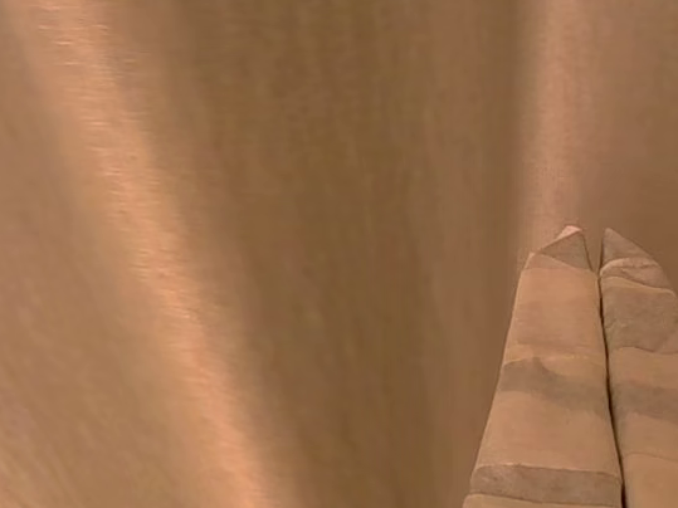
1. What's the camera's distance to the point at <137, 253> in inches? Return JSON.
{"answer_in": 12}
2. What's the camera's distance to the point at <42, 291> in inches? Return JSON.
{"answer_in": 12}
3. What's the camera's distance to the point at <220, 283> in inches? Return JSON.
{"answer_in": 12}
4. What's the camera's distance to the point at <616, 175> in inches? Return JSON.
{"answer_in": 10}
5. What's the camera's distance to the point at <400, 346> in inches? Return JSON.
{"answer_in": 12}
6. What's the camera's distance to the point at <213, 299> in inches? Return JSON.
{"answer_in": 12}
